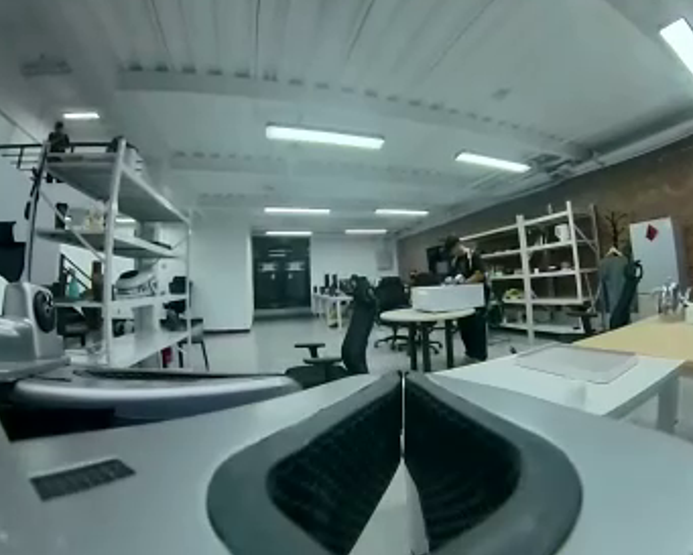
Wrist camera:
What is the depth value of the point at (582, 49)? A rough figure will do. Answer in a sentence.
It's about 5 ft away.
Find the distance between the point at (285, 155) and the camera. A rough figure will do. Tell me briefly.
Maybe 14 ft.
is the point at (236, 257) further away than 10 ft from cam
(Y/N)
Y
